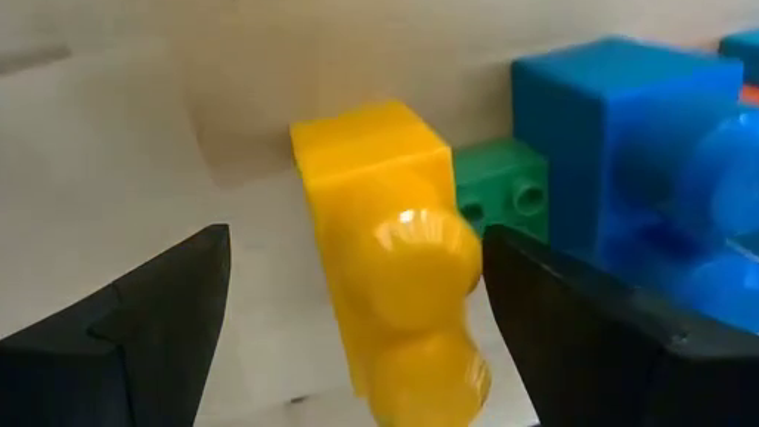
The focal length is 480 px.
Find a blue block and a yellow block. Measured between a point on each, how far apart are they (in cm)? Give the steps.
Blue block: at (623, 148), depth ≈ 10.2 cm
Yellow block: at (384, 263), depth ≈ 8.8 cm
Gap in the image plane ≈ 5.8 cm
Depth gap = 10.2 - 8.8 = 1.4 cm
Straight-line distance = √(gap in the image plane² + depth gap²) = √(5.8² + 1.4²) = 6.0 cm
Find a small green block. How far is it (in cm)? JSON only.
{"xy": [501, 188], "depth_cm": 12.3}
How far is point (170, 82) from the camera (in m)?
0.129
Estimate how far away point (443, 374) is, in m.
0.097
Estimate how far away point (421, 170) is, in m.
0.098
